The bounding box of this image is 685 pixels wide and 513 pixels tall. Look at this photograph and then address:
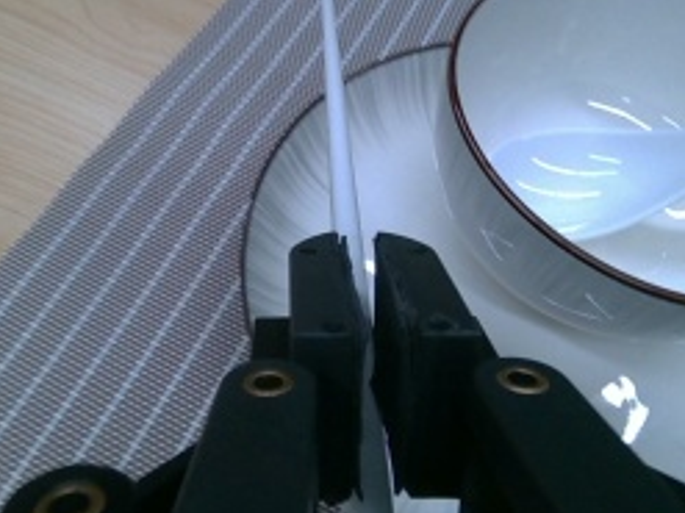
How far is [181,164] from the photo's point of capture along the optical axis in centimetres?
22.5

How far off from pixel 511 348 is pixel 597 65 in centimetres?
9.6

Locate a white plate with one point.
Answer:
[300,225]

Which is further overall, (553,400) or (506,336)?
(506,336)

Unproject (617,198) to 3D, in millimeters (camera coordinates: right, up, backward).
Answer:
(83, 18, -186)

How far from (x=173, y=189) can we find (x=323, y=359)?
0.162 m

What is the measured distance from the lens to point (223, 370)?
0.631 ft

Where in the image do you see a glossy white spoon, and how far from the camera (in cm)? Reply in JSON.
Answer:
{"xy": [636, 164], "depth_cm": 18.8}

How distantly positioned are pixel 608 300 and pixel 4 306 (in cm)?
18.2

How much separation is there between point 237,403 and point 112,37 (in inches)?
9.14

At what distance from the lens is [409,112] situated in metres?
0.224

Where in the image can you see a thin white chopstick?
(339, 145)

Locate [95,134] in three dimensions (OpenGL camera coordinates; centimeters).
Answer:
(-9.6, 4.8, -22.8)

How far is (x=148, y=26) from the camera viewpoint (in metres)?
0.255

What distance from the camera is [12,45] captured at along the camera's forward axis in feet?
0.802

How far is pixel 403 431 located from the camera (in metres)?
0.078

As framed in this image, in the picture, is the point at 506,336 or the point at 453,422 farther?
the point at 506,336

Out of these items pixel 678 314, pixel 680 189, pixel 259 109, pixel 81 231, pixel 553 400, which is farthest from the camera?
pixel 259 109

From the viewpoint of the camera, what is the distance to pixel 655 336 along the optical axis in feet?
0.501

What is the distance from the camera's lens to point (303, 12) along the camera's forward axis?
26.6cm
